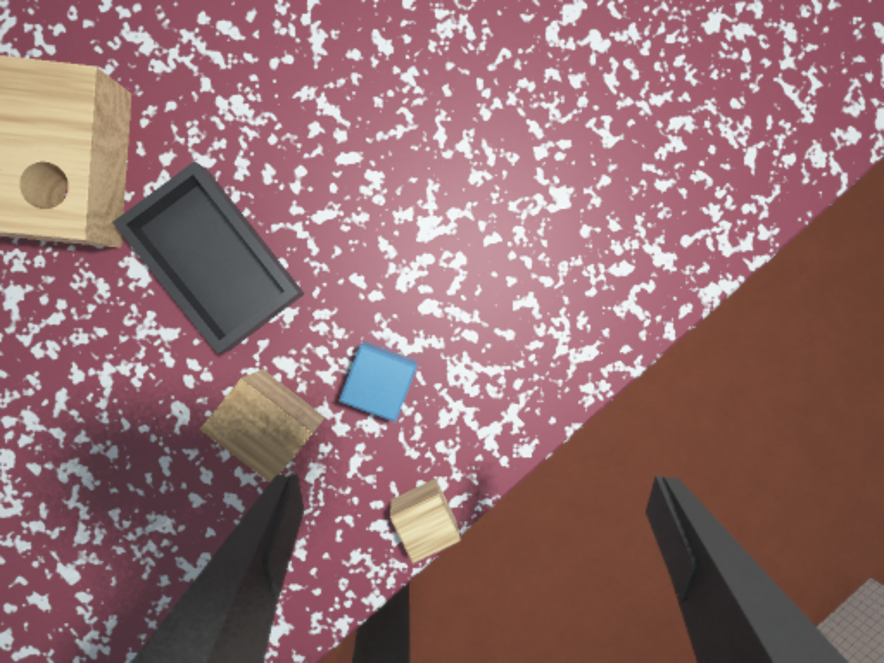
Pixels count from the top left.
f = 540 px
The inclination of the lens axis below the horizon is 85°.
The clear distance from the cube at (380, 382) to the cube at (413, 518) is 41 millimeters.
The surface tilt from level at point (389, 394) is 0°.
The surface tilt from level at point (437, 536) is 0°.
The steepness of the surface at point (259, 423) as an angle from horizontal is 0°.
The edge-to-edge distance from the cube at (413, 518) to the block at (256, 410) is 55 millimeters.
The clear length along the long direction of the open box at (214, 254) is 70 millimeters.
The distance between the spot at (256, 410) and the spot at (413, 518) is 91 millimeters.
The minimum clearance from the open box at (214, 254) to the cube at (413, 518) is 113 millimeters.
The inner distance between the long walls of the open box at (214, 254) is 39 millimeters.
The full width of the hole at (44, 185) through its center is 21 millimeters.
